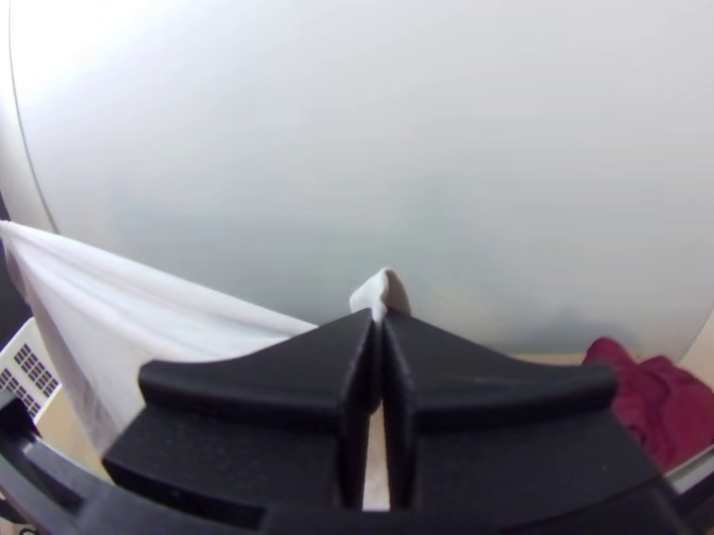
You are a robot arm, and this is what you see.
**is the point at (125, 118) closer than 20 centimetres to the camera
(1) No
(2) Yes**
1

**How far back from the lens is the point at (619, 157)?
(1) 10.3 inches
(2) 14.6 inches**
2

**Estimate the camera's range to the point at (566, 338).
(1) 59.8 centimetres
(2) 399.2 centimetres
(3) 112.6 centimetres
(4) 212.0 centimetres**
1

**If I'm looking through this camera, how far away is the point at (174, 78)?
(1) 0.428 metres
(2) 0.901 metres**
1

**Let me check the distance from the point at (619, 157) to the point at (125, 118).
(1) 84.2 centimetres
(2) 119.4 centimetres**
1

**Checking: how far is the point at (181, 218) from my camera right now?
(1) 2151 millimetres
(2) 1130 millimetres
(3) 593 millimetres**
3

